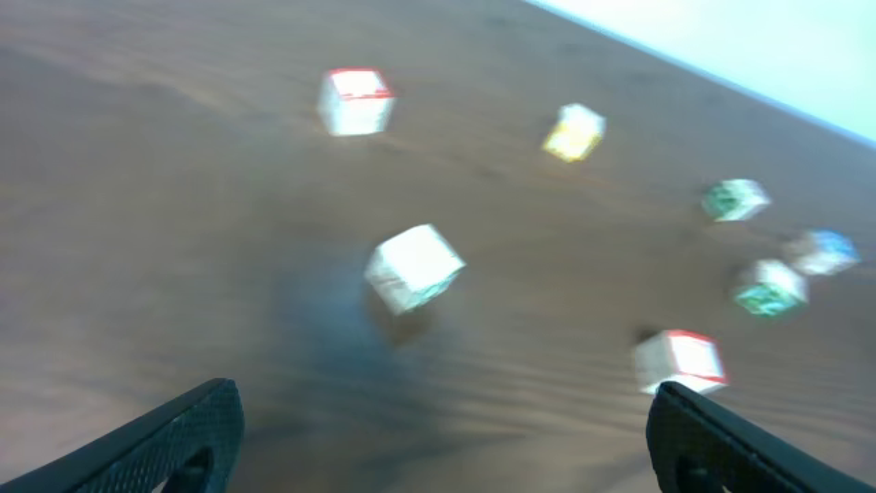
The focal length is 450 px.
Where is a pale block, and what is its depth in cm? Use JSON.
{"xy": [415, 266], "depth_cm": 22.1}
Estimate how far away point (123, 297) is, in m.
0.190
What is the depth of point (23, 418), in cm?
15.7
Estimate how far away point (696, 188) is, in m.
0.444
